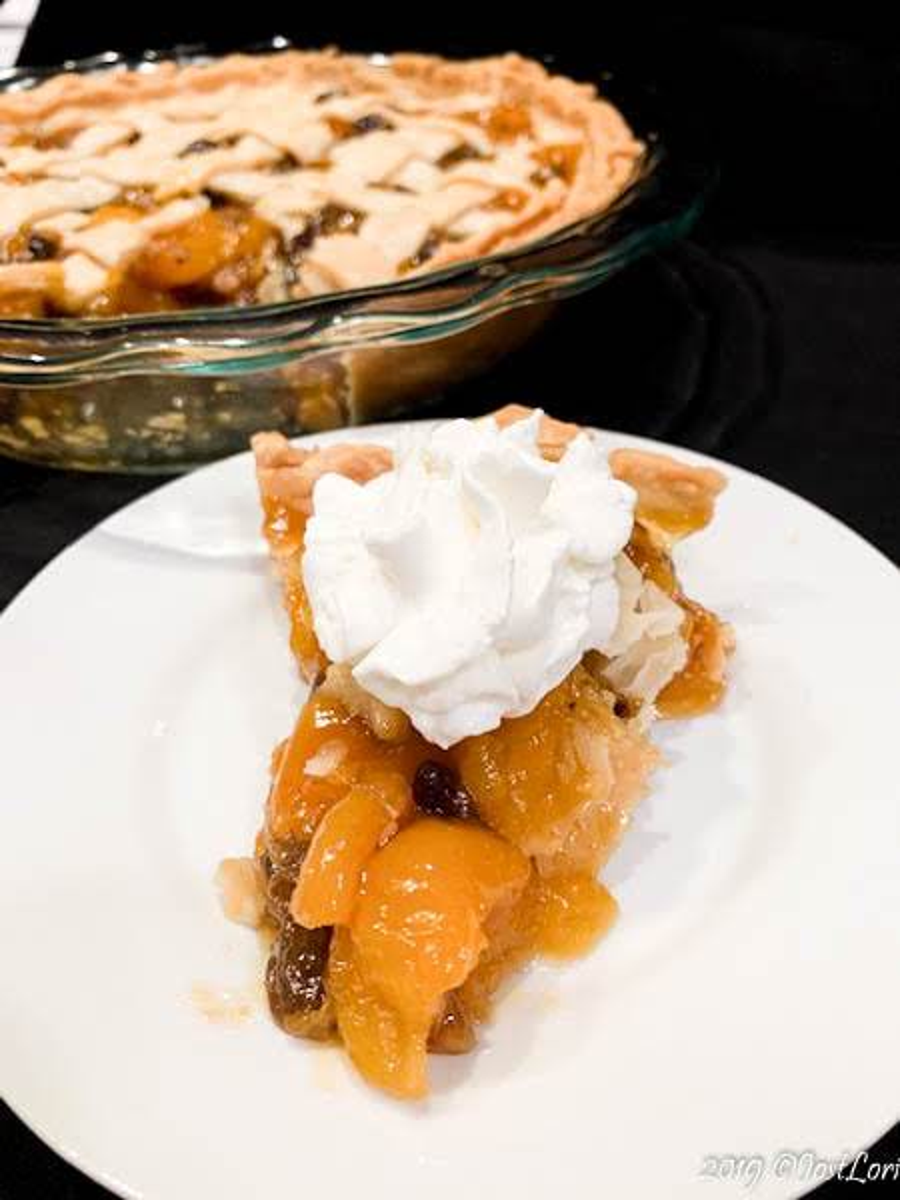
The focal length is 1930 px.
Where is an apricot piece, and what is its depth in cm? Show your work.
Pixel: (417, 943)
Opposite edges: (361, 1071), (467, 825)
Size in pixels = √((467 - 361)² + (1071 - 825)²) = 268 px
Real size ≈ 3.8 cm
Distance = focal length · real size / size in pixels = 1930 · 3.8 / 268 = 27.4 cm
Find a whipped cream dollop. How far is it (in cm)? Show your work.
Pixel: (467, 573)
Opposite edges: (331, 657), (627, 485)
Size in pixels = √((627 - 331)² + (657 - 485)²) = 342 px
Real size ≈ 5.3 cm
Distance = focal length · real size / size in pixels = 1930 · 5.3 / 342 = 29.9 cm
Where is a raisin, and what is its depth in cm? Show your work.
Pixel: (297, 975)
Opposite edges: (291, 1031), (303, 927)
Size in pixels = √((303 - 291)² + (1031 - 927)²) = 105 px
Real size ≈ 1.5 cm
Distance = focal length · real size / size in pixels = 1930 · 1.5 / 105 = 27.6 cm
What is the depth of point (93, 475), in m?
0.41
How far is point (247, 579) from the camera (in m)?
0.36
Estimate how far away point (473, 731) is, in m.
0.29
